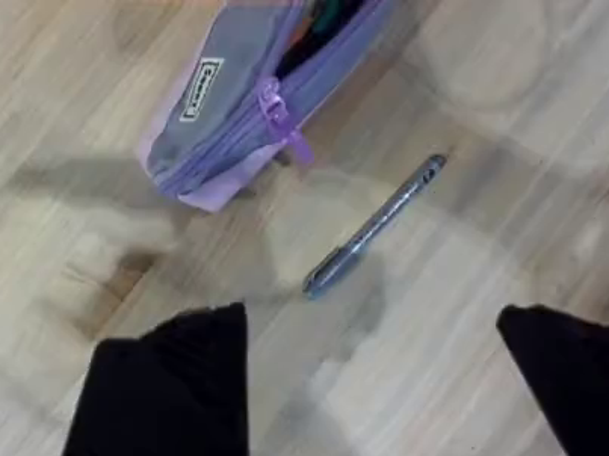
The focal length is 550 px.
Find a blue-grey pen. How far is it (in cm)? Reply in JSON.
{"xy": [339, 263], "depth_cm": 39.1}
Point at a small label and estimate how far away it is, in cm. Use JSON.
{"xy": [209, 68], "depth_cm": 31.7}
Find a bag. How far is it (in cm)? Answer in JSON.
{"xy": [286, 46], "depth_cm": 28.6}
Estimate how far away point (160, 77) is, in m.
0.369
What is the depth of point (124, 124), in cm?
36.7
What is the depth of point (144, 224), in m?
0.374
